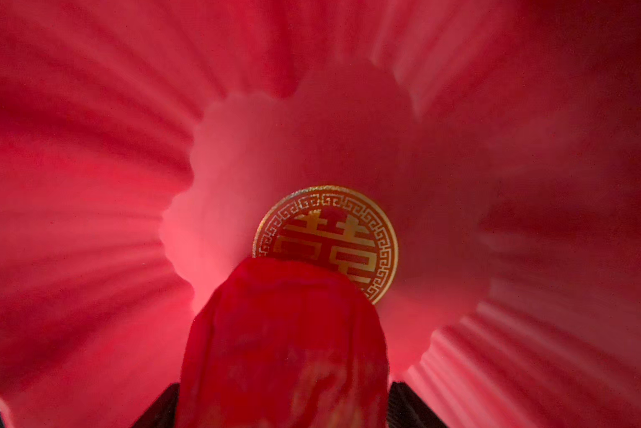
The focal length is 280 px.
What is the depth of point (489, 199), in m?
0.10
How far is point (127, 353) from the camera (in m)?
0.12
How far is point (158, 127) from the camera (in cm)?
10.1
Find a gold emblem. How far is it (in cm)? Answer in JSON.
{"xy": [325, 226], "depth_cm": 11.4}
